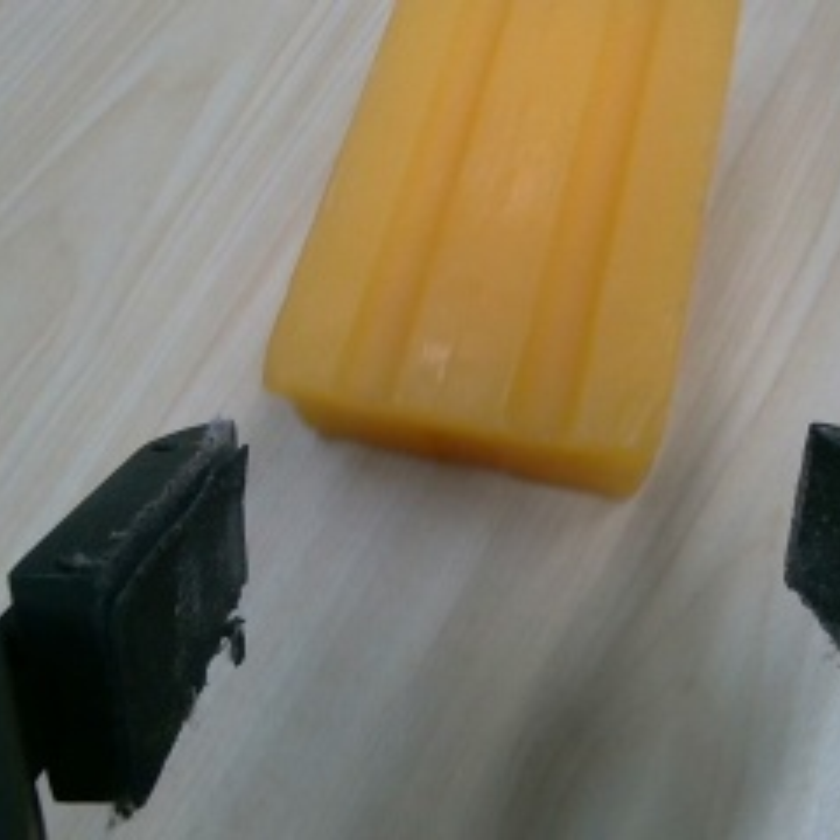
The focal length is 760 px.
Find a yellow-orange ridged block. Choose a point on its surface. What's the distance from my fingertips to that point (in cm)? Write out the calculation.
Where the fingertips would meet: at (516, 470), depth ≈ 11.4 cm
Yellow-orange ridged block: at (481, 323), depth ≈ 13.1 cm
Ahead = object depth - fingertip depth = 13.1 - 11.4 = 1.7 cm
Right of the fingertips ≈ -0.5 cm
Down from the fingertips ≈ -2.4 cm
Total distance = √(ahead² + right² + down²) = √(1.7² + (-0.5)² + (-2.4)²) = 3.0 cm
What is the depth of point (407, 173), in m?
0.143
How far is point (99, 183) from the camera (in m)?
0.195
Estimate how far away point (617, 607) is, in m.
0.142
